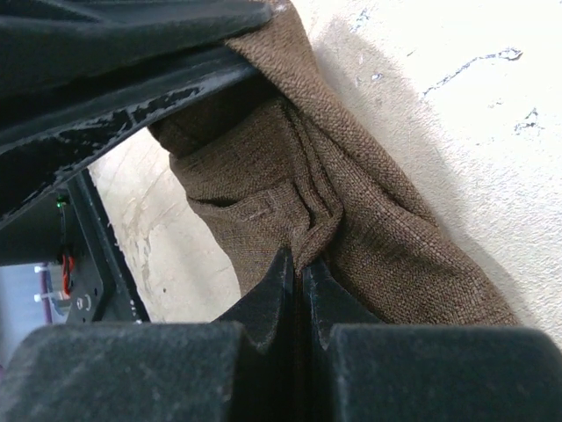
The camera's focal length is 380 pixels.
1. Along the camera's depth axis, how much farther is the spot at pixel (515, 61) than the spot at pixel (3, 216), in millimeters?
22 mm.
2. How far into the scene is the spot at pixel (147, 163), counting from the camera, in millimeters?
263 mm.
3. What's the depth to the spot at pixel (460, 142), in millimeters?
114 mm.
4. distance camera the spot at pixel (368, 122)
Measure in millimeters.
138 mm.
5. Along the viewing direction, how far away is the spot at pixel (181, 289), in millimeters?
235 mm.
